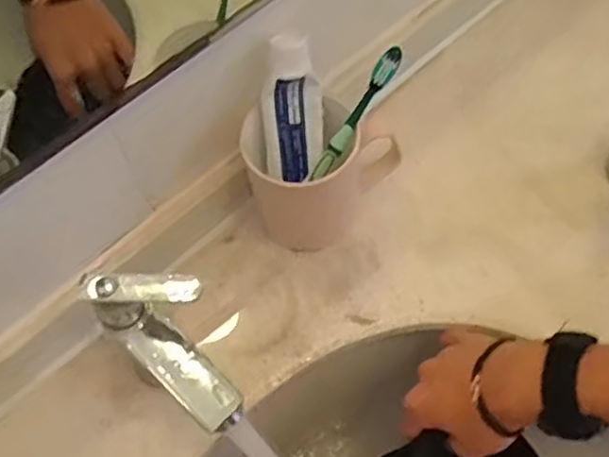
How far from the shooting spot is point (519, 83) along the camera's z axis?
2.077 feet

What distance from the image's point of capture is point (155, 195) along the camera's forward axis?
533 millimetres

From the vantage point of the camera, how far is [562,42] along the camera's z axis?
0.648 metres

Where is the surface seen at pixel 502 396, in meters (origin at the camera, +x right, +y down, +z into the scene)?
(0.122, 0.103, 0.427)

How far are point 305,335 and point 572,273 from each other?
218mm

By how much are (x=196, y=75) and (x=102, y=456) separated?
28.1 cm

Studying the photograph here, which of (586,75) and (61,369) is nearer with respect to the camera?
(61,369)

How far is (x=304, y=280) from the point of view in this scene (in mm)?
552

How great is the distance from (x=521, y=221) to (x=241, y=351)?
0.825ft

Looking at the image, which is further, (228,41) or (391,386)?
(391,386)

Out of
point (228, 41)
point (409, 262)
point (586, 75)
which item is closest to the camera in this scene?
point (228, 41)

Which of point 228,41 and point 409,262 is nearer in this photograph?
point 228,41

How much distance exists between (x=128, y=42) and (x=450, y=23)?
315 mm

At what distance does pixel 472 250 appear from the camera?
22.23 inches

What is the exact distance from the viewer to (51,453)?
0.502 metres

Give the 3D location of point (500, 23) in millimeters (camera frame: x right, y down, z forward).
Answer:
(192, -201, 677)

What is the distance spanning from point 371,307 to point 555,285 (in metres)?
0.148

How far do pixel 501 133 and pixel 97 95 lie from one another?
39.5 cm

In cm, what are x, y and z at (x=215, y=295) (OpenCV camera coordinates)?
(-7.0, 5.2, 55.2)

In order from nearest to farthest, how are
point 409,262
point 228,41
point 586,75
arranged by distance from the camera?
point 228,41 < point 409,262 < point 586,75

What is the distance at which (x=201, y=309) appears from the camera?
0.549 m

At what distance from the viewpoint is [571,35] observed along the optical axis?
647mm

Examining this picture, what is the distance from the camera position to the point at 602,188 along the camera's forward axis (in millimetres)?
573
